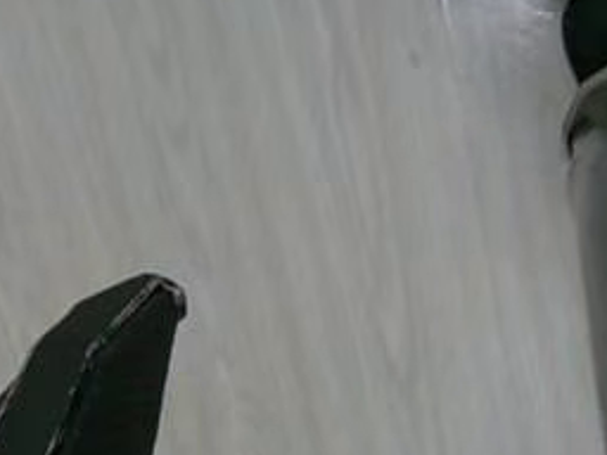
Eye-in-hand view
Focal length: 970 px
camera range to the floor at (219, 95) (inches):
26.1
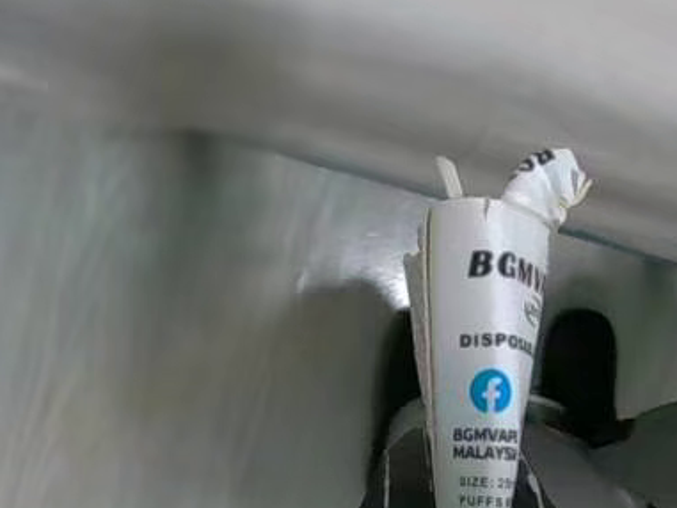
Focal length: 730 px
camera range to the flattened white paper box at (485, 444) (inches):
2.8
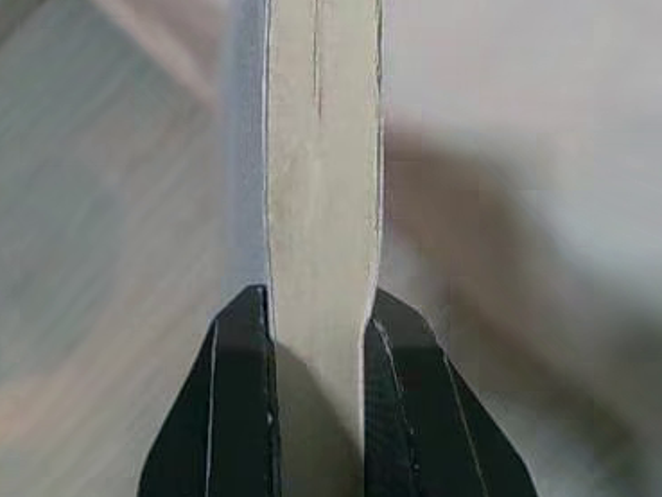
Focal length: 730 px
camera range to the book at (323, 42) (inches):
3.7
